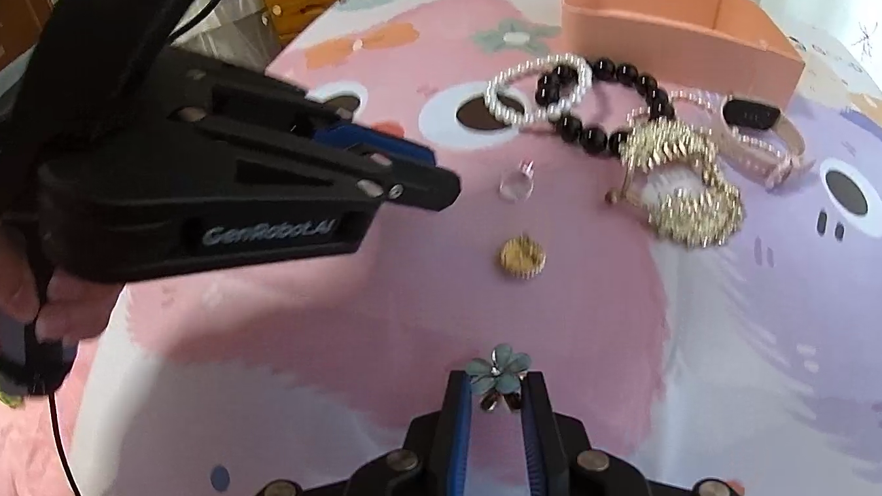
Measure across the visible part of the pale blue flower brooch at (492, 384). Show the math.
Real size ≈ 2.3 cm
Edges: (486, 411), (503, 344)
Size in pixels = sqrt((503 - 486)^2 + (411 - 344)^2) = 69 px
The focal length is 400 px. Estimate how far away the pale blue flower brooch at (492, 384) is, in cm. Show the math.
Distance = focal length * real size / size in pixels = 400 * 2.3 / 69 = 13.3 cm
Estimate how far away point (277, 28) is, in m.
0.90
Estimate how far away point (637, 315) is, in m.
0.16
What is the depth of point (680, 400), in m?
0.14
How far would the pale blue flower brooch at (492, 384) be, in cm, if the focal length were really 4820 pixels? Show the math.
Distance = focal length * real size / size in pixels = 4820 * 2.3 / 69 = 160.7 cm
